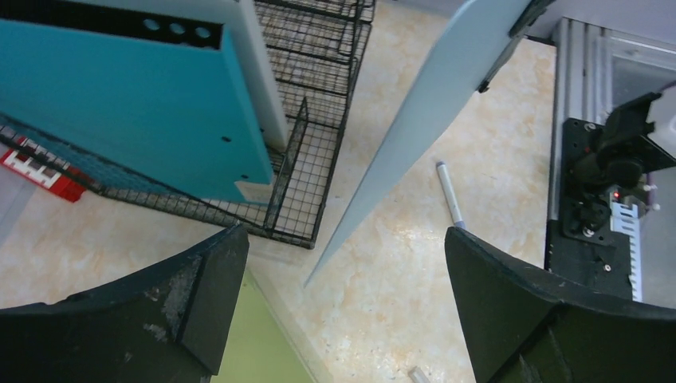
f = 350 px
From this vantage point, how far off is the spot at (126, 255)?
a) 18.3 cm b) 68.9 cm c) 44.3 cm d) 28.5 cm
c)

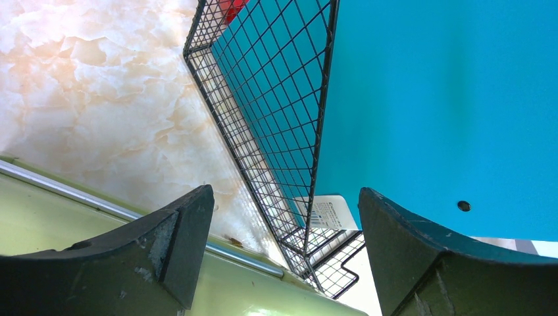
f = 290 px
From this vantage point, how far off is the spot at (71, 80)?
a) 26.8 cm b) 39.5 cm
a)

